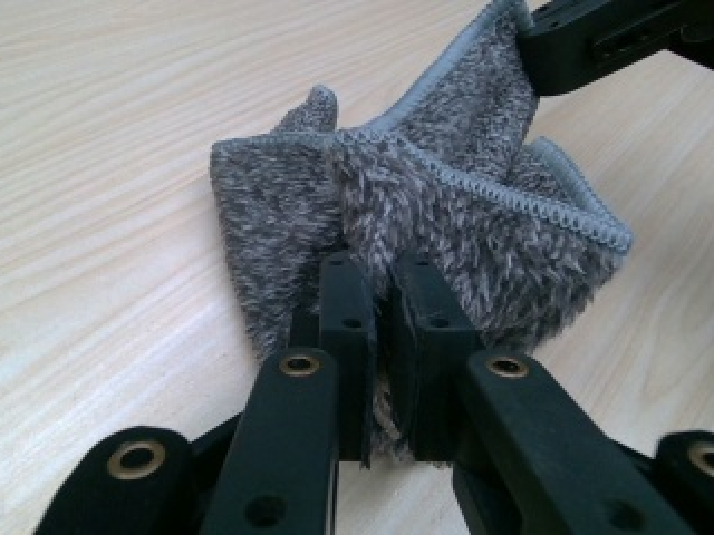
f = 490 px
Query: Is the distance from the camera to point (x=465, y=266) greater than the distance to point (x=166, y=241)? (yes/no)
Result: No
Query: How far is point (x=215, y=268) from me, looking through this camera, in centimeters?
Result: About 19.8 centimeters
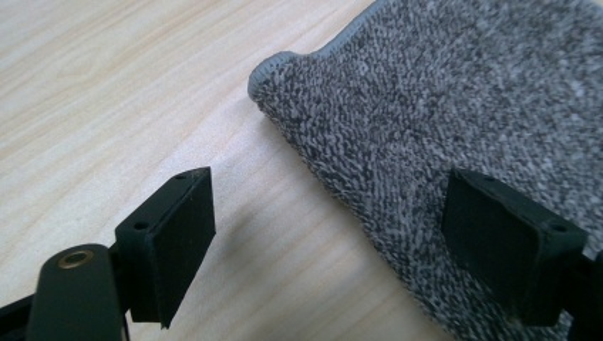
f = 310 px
Query: Is the distance from the camera to point (x=351, y=323) greater than the distance to point (x=151, y=24)? (yes/no)
Result: No
Query: How far is point (x=262, y=33) from me, looking through this camera, in centimeters?
Result: About 14.0 centimeters
